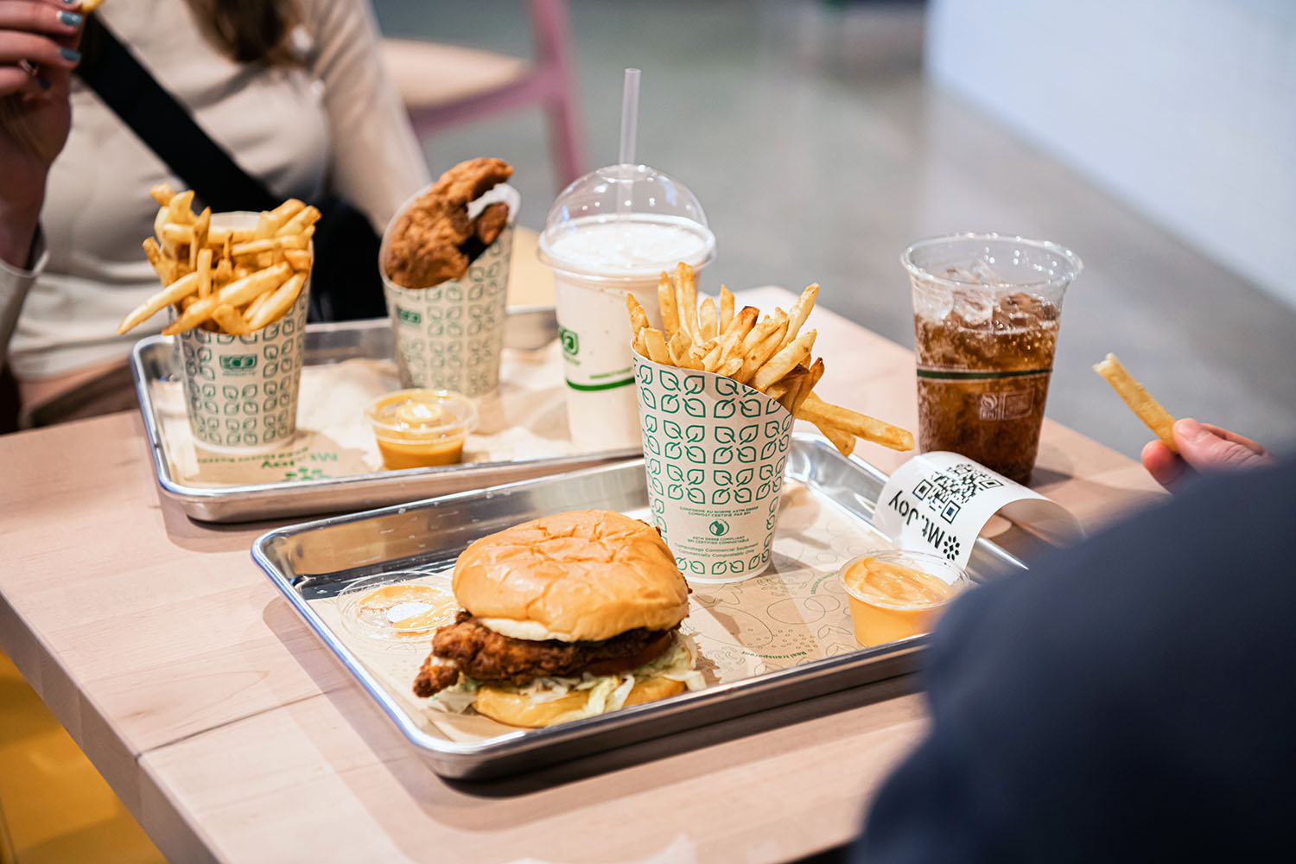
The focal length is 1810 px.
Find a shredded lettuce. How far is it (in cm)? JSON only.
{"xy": [590, 682], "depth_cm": 82.0}
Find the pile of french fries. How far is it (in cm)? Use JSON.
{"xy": [753, 354], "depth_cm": 90.5}
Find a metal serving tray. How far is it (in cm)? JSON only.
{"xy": [507, 506], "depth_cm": 102.9}
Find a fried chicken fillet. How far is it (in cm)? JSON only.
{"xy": [530, 656], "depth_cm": 81.1}
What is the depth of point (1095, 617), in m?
0.519
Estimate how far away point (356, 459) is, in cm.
111.1
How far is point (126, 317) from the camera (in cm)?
136.1
